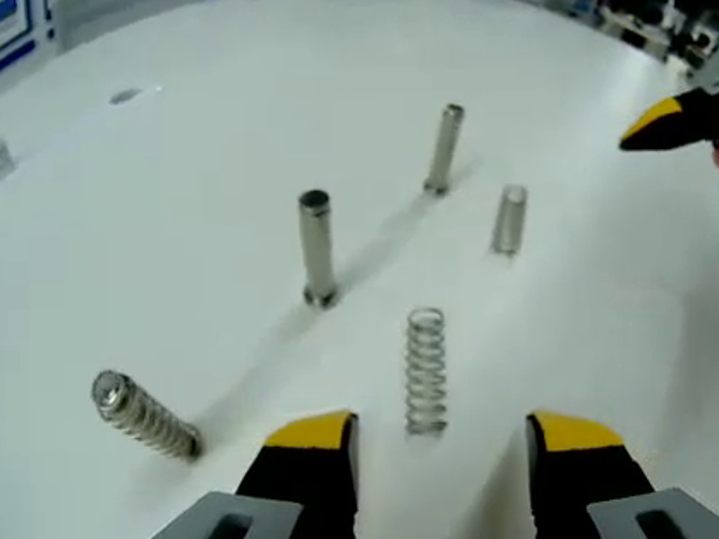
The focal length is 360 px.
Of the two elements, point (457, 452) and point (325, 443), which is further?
point (457, 452)

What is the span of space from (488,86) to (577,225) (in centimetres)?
22.6

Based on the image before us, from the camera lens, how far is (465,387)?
142mm

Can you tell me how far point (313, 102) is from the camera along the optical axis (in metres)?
0.296

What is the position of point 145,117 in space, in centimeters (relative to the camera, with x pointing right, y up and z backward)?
(-21.2, 13.4, -28.1)

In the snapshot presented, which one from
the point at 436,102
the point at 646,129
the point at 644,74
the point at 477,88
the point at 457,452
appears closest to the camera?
the point at 457,452

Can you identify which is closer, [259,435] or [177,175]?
[259,435]

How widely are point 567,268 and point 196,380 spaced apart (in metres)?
0.200

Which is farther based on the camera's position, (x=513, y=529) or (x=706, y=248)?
(x=706, y=248)

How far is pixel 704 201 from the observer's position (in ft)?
0.803

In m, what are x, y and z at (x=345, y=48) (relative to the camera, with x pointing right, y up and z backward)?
(-0.030, 0.277, -0.404)

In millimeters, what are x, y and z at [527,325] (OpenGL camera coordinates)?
(80, -28, -161)

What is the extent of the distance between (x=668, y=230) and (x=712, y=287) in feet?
0.202

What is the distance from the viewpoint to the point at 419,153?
0.821 ft

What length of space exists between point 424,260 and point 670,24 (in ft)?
20.415

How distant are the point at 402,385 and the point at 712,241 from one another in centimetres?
30.4

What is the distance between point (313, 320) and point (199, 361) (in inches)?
2.18

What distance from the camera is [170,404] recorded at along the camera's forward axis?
133 millimetres

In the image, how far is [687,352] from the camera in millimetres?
143

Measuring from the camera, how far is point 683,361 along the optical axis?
140 mm

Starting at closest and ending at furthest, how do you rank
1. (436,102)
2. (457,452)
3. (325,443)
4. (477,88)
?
(325,443) → (457,452) → (436,102) → (477,88)

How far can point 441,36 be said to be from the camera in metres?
0.486

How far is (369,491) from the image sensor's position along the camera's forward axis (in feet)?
0.379
